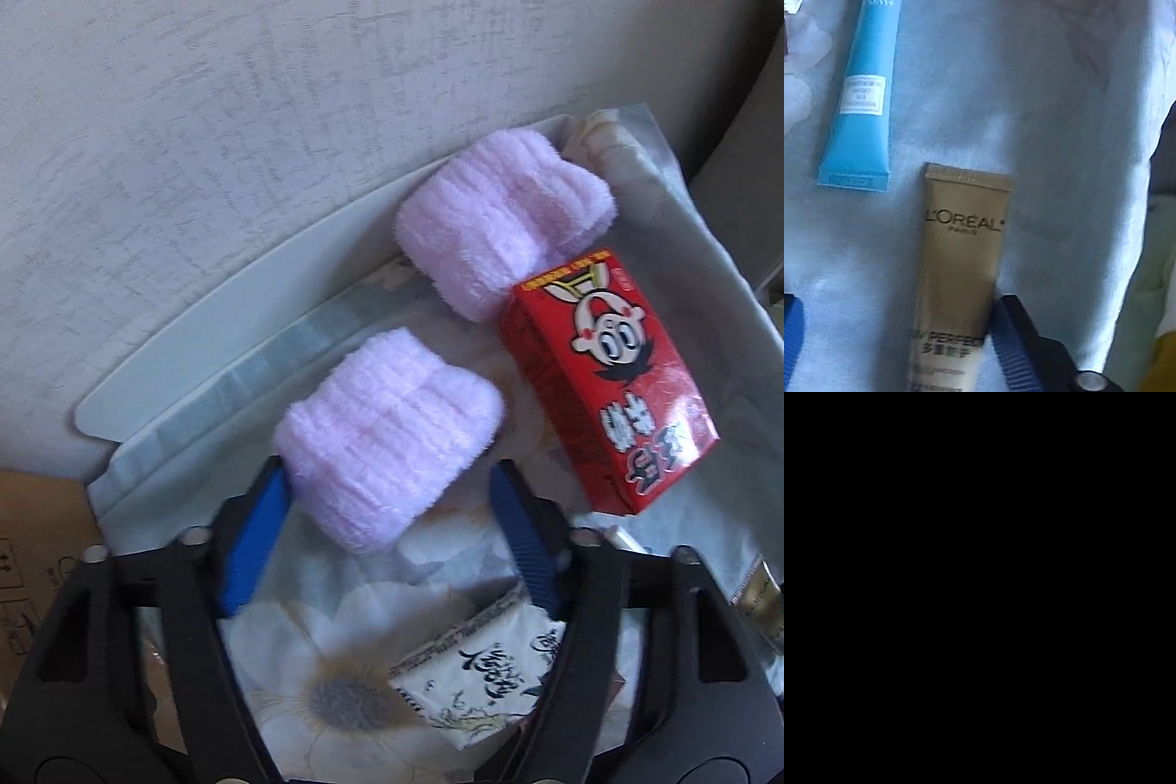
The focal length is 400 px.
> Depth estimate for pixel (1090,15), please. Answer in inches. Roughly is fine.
6
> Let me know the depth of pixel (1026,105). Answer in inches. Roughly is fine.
6
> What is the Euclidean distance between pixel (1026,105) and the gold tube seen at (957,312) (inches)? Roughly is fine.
3
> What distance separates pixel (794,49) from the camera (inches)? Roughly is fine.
5
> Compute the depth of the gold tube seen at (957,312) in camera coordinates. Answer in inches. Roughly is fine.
5
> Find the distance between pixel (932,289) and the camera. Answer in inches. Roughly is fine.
5
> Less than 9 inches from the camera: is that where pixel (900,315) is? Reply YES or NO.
YES
